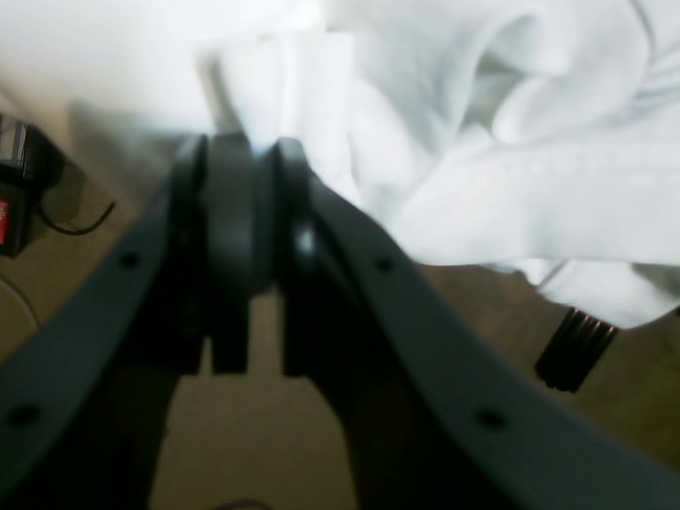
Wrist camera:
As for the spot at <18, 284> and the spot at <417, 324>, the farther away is the spot at <18, 284>.
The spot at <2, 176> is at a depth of 78.9 centimetres.
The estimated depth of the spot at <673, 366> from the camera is 123.4 centimetres.
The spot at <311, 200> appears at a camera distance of 9.6 centimetres.
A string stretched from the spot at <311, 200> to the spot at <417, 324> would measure 3.3 centimetres.
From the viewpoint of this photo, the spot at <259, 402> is 116.2 centimetres away.
